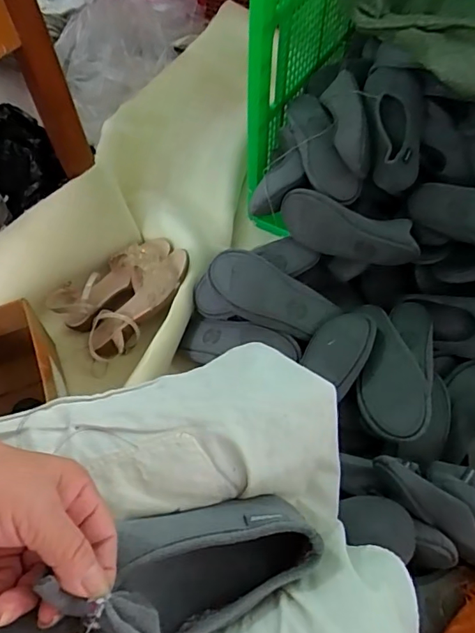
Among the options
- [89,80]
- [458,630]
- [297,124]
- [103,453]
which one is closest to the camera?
[103,453]

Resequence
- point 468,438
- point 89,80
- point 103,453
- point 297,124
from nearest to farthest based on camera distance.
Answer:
point 103,453 → point 468,438 → point 297,124 → point 89,80

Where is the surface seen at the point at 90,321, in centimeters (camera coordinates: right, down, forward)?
(-27.8, 0.9, 91.4)

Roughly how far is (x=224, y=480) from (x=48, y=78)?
619 mm

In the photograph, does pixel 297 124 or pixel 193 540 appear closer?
pixel 193 540

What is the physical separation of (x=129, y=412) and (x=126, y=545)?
0.102 meters

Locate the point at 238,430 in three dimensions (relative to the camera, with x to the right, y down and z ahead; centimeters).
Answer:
(0.1, 8.6, 36.5)

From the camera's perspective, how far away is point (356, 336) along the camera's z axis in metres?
0.732

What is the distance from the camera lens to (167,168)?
1.141m

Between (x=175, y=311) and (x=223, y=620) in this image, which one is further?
(x=175, y=311)

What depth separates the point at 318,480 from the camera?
444 mm

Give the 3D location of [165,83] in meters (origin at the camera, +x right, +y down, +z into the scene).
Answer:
(-0.184, -0.593, 1.223)

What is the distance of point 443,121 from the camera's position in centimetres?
81.3

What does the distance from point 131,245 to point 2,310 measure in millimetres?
273

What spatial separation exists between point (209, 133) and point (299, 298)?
610 millimetres

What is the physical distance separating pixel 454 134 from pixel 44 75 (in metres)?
0.646

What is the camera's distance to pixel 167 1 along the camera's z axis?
1.403 metres

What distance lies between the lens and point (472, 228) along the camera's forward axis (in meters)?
0.779

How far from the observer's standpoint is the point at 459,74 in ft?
2.404

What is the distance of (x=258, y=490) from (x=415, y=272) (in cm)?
60.3

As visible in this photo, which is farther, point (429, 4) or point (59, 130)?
point (429, 4)

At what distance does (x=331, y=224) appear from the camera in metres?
0.788

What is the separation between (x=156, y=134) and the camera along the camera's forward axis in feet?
3.816
